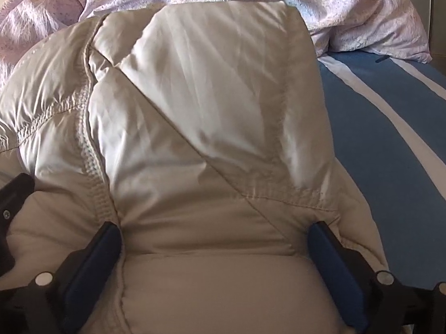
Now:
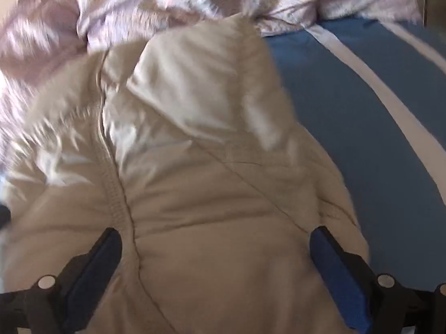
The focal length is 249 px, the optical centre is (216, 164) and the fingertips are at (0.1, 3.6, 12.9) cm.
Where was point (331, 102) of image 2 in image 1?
[346, 130]
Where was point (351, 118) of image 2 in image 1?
[368, 147]
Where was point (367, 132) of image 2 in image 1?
[385, 163]
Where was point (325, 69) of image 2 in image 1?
[338, 97]
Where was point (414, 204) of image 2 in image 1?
[438, 241]
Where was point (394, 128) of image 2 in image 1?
[412, 160]
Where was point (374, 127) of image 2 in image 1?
[392, 157]
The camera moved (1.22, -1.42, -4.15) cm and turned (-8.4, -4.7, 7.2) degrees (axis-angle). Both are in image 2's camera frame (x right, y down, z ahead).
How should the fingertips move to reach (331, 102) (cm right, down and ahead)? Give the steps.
In image 1: (346, 130)
Lens distortion: significant, but it mostly cancels in the depth
With the camera's turn undone = (346, 130) rotated by (8.4, 4.7, -7.2) degrees = (371, 70)
Disparity in x = 371 − 331 = 40 px
Pixels from centre = 371 − 216 = 155 px
Depth = (focal length × move right − pixels from centre × move ahead) / disparity = (249 × 1.22 − 155 × (-4.15)) / 40 = (303.78 − (-643.25)) / 40 = 947.03 / 40 = 23.7 cm
Right of the camera ≈ 12.1 cm
Down from the camera ≈ -6.6 cm
From the fingertips = (right, down, depth) − fingertips = (12.1, -6.6, 23.7) − (0.1, 3.6, 12.9) = (12.0, -10.2, 10.8) cm
Is that point where the fingertips would close? no
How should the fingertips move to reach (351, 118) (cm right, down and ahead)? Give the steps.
In image 1: (368, 147)
Lens distortion: too large to triangulate
Depth by eye ≈ 21.2 cm
Right of the camera ≈ 13.0 cm
Down from the camera ≈ -4.5 cm
From the fingertips = (right, down, depth) − fingertips = (13.0, -4.5, 21.2) − (0.1, 3.6, 12.9) = (12.9, -8.1, 8.3) cm
Is that point where the fingertips would close? no
